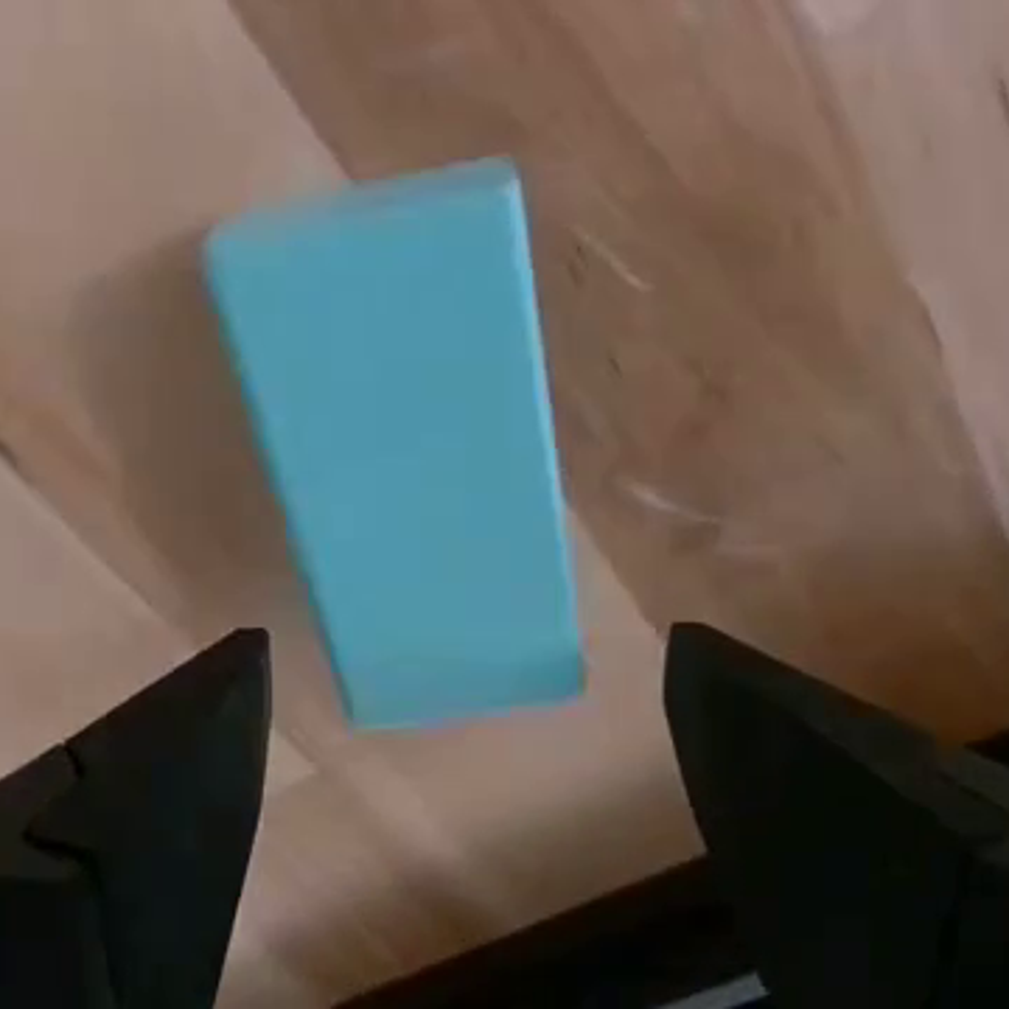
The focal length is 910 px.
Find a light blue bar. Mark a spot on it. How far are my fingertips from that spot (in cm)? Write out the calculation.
Where the fingertips would meet: pixel (481, 661), depth ≈ 10.9 cm
Light blue bar: pixel (399, 447), depth ≈ 9.4 cm
Forward = object depth - fingertip depth = 9.4 - 10.9 = -1.5 cm
Right of the fingertips ≈ -1.0 cm
Down from the fingertips ≈ -2.5 cm
Total distance = sqrt(forward^2 + right^2 + down^2) = sqrt((-1.5)^2 + (-1.0)^2 + (-2.5)^2) = 3.1 cm
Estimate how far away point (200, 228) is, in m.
0.10
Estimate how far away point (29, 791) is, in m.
0.07
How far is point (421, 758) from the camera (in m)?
0.14
